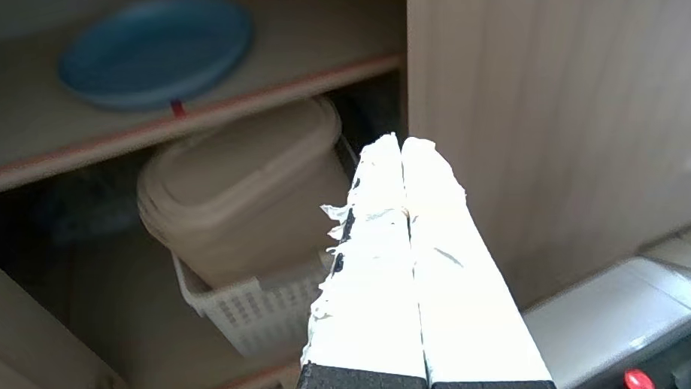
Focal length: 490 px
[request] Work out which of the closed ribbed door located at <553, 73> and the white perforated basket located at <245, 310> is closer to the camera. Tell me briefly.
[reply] The closed ribbed door, by the look of it.
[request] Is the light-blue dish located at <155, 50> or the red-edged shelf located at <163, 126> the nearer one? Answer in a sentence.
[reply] That would be the red-edged shelf.
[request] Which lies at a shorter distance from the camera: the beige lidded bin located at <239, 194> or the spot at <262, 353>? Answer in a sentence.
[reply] The beige lidded bin located at <239, 194> is closer to the camera.
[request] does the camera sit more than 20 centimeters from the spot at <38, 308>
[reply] yes
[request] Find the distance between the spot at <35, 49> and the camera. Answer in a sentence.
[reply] It's about 56.8 centimeters away.
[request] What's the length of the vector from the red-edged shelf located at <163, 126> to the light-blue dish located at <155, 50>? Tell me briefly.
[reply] Around 13.1 centimeters, point to point.
